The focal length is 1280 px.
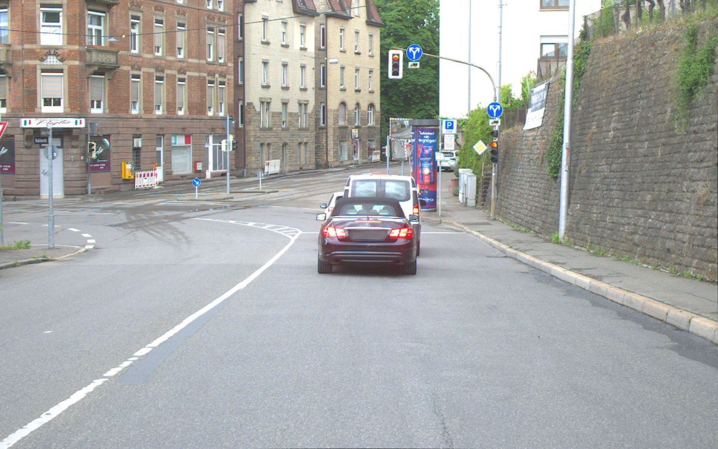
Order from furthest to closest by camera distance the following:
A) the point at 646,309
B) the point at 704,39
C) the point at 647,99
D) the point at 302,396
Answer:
1. the point at 647,99
2. the point at 704,39
3. the point at 646,309
4. the point at 302,396

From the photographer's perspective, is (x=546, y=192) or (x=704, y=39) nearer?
(x=704, y=39)

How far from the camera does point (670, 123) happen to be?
79.5 feet

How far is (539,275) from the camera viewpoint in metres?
24.7

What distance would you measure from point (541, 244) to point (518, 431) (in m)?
25.7

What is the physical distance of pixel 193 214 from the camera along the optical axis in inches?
2172

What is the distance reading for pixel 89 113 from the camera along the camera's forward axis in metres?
71.0

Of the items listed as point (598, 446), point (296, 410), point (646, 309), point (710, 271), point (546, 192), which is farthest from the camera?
point (546, 192)

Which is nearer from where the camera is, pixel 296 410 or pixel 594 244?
pixel 296 410

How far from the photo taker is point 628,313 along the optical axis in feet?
54.9

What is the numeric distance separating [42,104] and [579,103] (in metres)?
44.1

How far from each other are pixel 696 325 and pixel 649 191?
10.8 meters

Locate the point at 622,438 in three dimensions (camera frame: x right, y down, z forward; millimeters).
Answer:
(1662, 1354, 8004)

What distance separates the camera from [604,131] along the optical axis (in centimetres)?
3145

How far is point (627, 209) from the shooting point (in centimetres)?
2688

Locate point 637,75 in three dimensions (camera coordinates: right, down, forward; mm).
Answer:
(6275, -3200, 28601)

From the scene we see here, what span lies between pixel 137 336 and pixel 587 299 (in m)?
8.07

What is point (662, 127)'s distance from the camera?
2486 centimetres

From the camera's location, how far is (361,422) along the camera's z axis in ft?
27.2

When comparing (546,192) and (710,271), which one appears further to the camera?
(546,192)

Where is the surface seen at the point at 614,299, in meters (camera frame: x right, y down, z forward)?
(3.83, 1.17, 19.03)

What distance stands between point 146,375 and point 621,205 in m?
18.9

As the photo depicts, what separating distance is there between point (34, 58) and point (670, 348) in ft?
204
